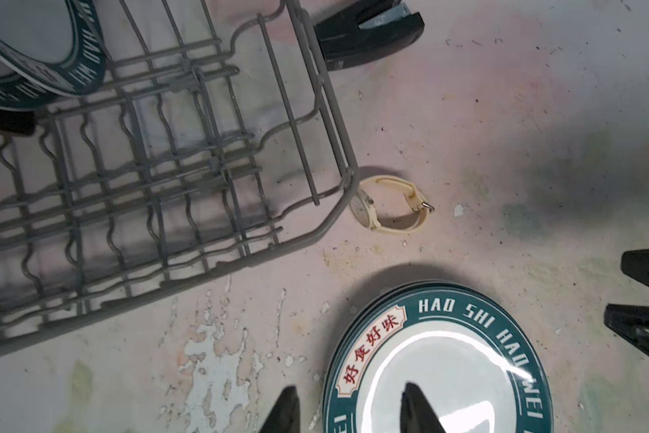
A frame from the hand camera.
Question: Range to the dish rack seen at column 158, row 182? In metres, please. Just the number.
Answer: 0.257

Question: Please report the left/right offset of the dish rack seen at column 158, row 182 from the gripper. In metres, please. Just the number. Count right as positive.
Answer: -0.146

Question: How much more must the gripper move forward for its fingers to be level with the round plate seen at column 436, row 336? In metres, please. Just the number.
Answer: 0.133

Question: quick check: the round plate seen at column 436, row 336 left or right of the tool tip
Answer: right

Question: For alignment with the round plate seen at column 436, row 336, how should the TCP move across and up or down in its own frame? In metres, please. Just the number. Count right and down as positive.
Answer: (0.069, 0.128)

